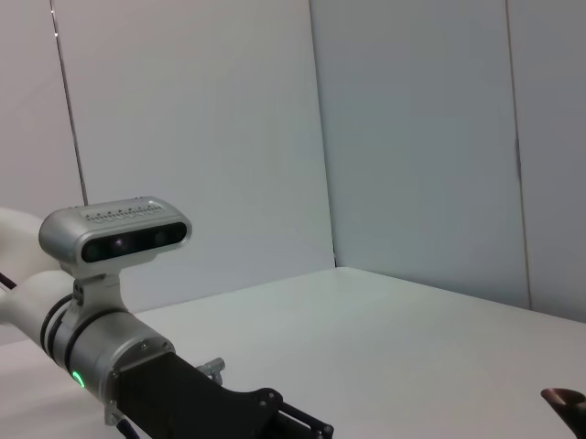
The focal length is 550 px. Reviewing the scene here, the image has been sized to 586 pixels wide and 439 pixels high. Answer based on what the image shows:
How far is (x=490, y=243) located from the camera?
0.72 metres

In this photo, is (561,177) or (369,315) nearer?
(561,177)

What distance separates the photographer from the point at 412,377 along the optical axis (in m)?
0.52

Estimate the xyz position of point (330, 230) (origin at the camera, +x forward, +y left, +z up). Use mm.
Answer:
(1009, -58, -19)

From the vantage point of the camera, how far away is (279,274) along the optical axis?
0.97m

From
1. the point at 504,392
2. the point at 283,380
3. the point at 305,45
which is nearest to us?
the point at 504,392

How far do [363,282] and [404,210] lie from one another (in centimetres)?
13.5

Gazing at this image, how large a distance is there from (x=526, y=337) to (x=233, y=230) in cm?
49.1

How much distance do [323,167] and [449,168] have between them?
11.15 inches

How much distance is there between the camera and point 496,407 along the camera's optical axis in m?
0.45

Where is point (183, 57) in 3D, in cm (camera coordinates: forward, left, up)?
(84.6, 17.5, 24.9)

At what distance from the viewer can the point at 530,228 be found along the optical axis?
66.7cm

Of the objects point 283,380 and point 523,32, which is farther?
point 523,32

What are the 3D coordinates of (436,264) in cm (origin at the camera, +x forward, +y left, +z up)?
(81.4, -20.1, -6.5)

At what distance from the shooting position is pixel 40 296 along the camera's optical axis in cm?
41.9

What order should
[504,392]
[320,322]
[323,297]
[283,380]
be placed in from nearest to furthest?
[504,392] < [283,380] < [320,322] < [323,297]

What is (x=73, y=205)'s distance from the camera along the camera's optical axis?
0.80m

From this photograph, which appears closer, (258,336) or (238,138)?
(258,336)

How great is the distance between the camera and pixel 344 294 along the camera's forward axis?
83.4 centimetres

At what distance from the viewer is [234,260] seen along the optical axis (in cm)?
92.4

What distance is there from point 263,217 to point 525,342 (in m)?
0.49

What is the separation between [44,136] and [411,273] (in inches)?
22.37

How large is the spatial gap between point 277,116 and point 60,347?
621mm
